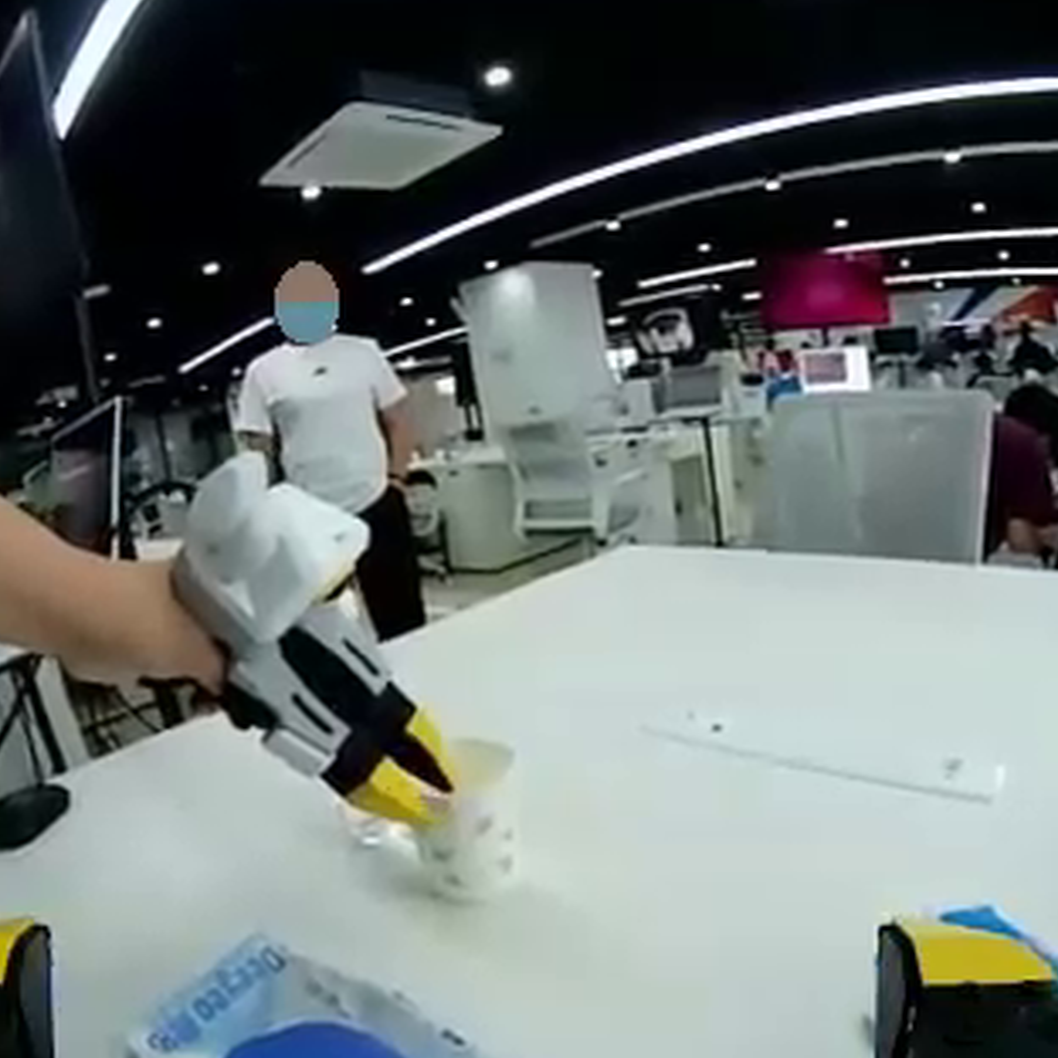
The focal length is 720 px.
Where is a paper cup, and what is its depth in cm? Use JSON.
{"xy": [466, 856], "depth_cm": 39.7}
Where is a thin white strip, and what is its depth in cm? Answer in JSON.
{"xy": [924, 93], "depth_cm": 230.0}
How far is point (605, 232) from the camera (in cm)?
513.8
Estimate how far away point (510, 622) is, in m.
0.954
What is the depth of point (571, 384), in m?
4.967
